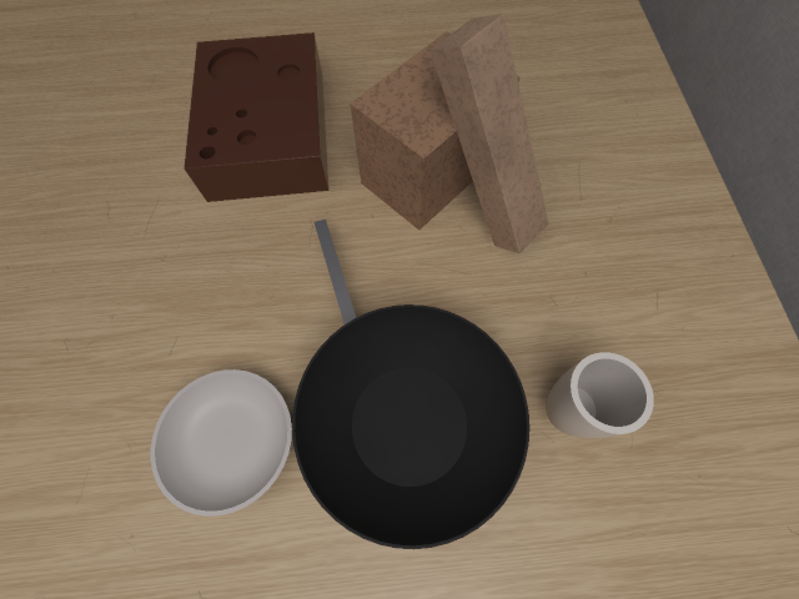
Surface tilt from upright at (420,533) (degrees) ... 23
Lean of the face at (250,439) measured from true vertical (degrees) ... 90
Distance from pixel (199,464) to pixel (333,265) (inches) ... 7
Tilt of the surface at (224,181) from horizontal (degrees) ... 90
